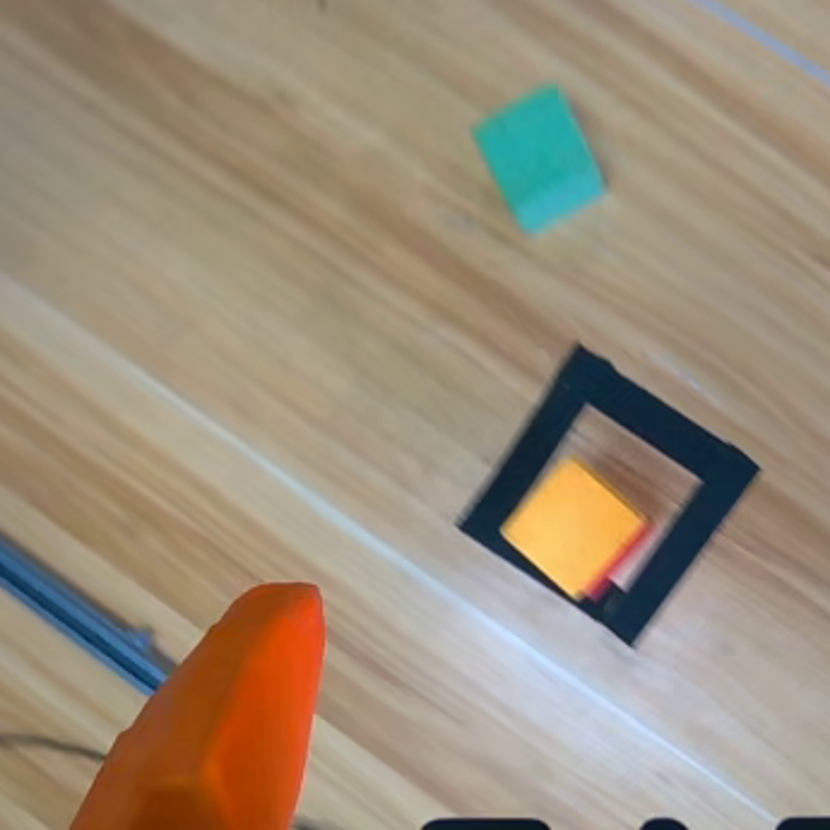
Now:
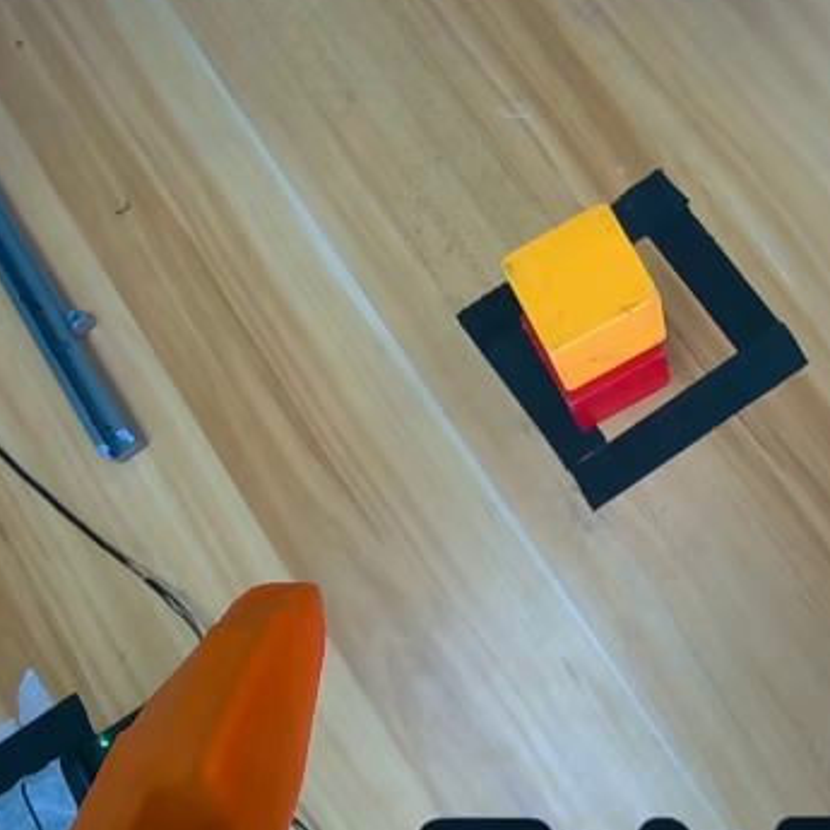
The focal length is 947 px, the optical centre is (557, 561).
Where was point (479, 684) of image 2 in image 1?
[595, 812]
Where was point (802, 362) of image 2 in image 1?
[755, 469]
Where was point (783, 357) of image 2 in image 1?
[738, 470]
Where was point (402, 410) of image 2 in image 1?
[444, 619]
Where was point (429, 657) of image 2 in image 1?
[547, 806]
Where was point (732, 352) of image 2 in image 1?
[695, 480]
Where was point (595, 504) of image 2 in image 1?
[630, 641]
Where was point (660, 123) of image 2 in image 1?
[562, 303]
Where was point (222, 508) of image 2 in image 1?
[330, 748]
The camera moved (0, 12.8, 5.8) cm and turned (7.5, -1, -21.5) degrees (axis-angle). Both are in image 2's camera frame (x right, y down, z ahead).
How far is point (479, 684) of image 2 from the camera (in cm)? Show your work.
Same point in image 1: (595, 812)
Lens distortion: small
Without the rotation = (595, 812) rotated by (-7.5, 1, 21.5) degrees = (491, 947)
Disparity in y = 947 - 684 = 263 px
Pixels from centre = 947 - 561 = 386 px
Depth = (focal length · move down - pixels from centre · move ahead) / disparity = (947 · 12.8 - 386 · 5.8) / 263 = (12121.6 - 2238.8) / 263 = 9882.8 / 263 = 37.6 cm
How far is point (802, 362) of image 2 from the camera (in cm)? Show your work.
Same point in image 1: (755, 469)
Lens distortion: small
Without the rotation = (755, 469) rotated by (-7.5, 1, 21.5) degrees = (769, 673)
Disparity in y = 673 - 362 = 311 px
Pixels from centre = 673 - 561 = 112 px
Depth = (focal length · move down - pixels from centre · move ahead) / disparity = (947 · 12.8 - 112 · 5.8) / 311 = (12121.6 - 649.6) / 311 = 11472 / 311 = 36.9 cm
